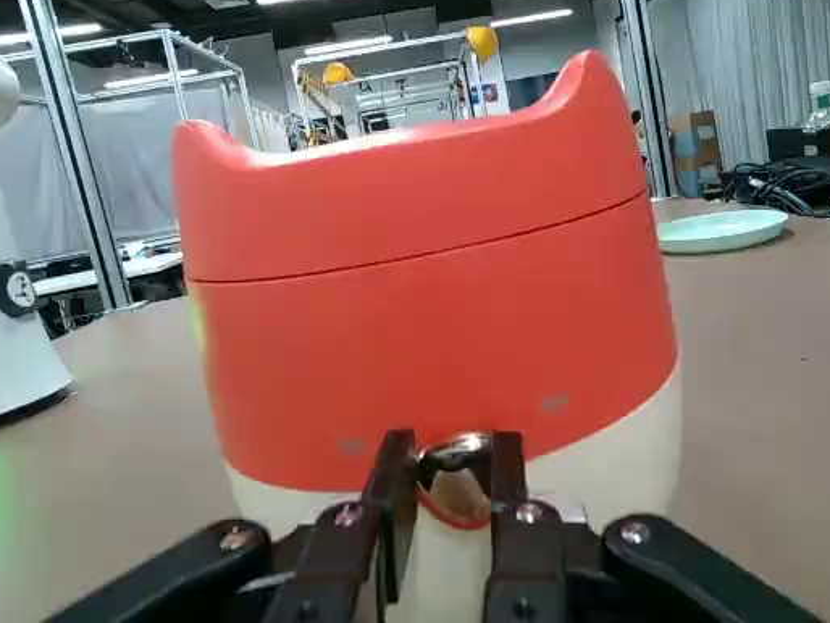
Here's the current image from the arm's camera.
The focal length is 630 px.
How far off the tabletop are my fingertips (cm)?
10.0 cm
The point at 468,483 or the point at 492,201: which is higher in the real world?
the point at 492,201
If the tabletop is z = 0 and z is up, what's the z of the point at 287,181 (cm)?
17.5 cm
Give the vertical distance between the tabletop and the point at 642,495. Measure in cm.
5.7 cm
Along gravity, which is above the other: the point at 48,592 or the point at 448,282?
the point at 448,282
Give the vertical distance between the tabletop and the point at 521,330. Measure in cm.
12.4 cm
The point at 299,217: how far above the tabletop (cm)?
16.5 cm
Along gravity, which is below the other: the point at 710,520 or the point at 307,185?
the point at 710,520
